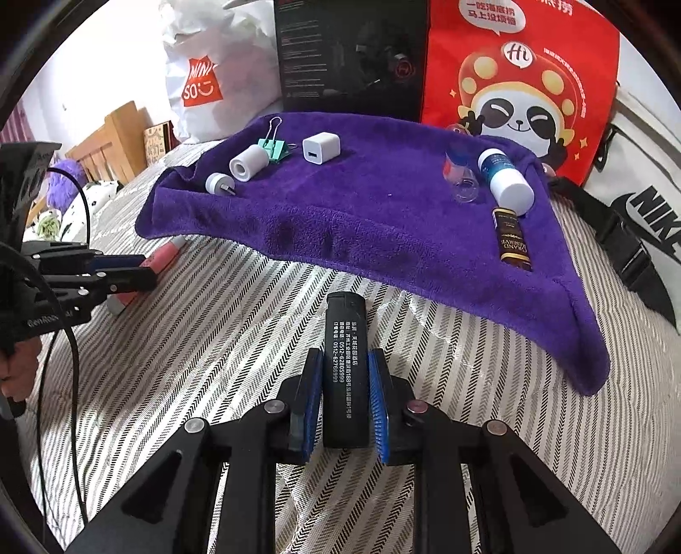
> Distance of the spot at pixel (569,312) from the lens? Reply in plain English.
10.0 cm from the camera.
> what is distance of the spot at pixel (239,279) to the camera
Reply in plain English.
Maybe 16.3 cm.
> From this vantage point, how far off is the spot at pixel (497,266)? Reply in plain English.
Roughly 11.4 cm from the viewpoint.
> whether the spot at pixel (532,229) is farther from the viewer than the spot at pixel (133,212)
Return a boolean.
false
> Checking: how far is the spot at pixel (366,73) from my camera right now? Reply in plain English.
That's 24.7 cm.
